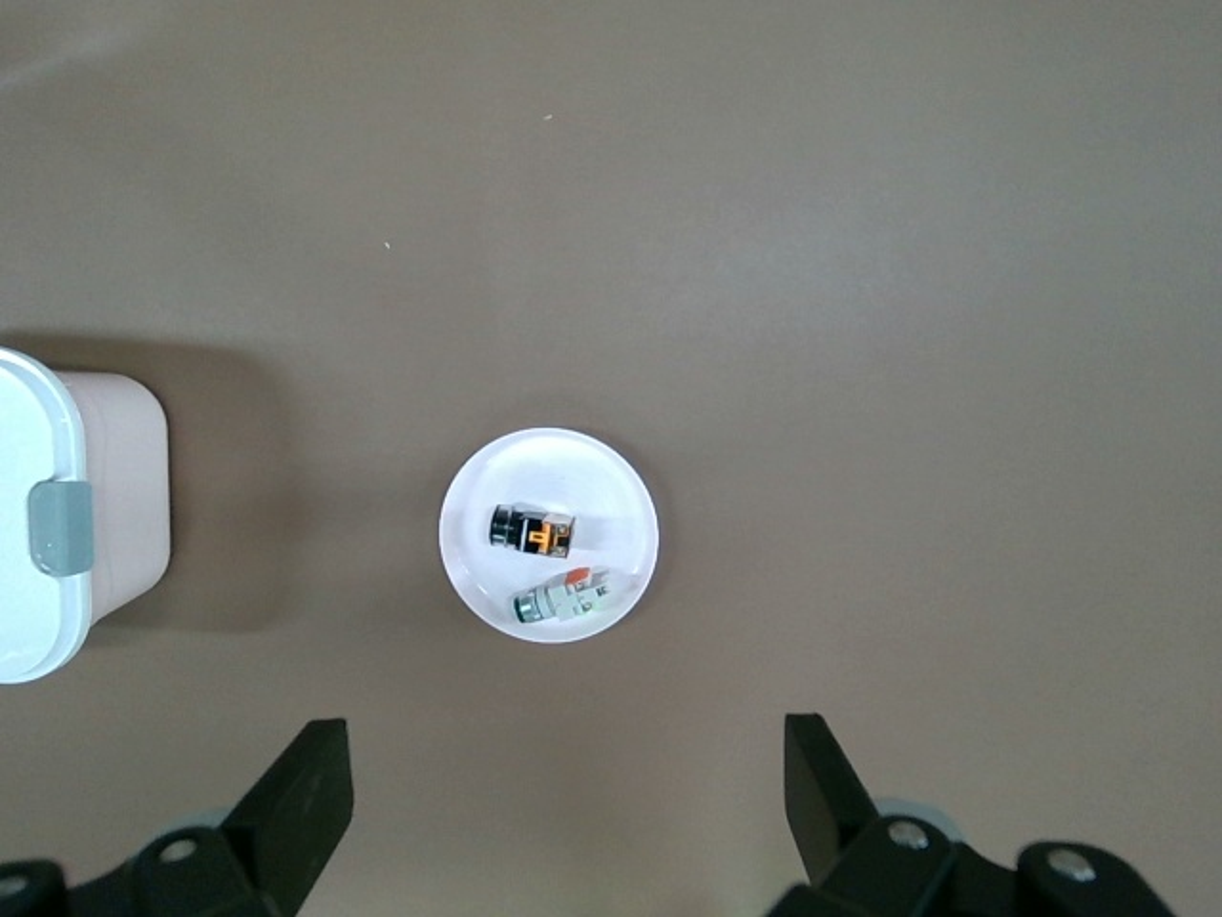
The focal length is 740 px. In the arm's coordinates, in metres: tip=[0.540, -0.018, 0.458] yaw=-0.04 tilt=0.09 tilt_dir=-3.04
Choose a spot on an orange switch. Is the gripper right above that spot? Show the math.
Orange switch: pixel (535, 532)
Going straight down, the gripper lands at: (645, 461)
Error right in the picture ≈ -0.089 m
Error up in the picture ≈ -0.054 m
Picture right, in the arm's axes = (cos(yaw), sin(yaw)) = (cos(-0.04), sin(-0.04)) = (0.999, -0.040)
Picture up, in the arm's axes = (-sin(yaw), cos(yaw)) = (0.040, 0.999)
Move = error right × picture right + error up × picture up = -0.089 × (0.999, -0.040) + (-0.054) × (0.040, 0.999) = (-0.091, -0.050) m
Goal = tip + move = (0.540, -0.018) + (-0.091, -0.050) = (0.449, -0.068) m
Length of the move = √((-0.091)² + (-0.050)²) = 0.104 m
Lined up (within 0.02 m)? 0.104 ≥ 0.02, so no
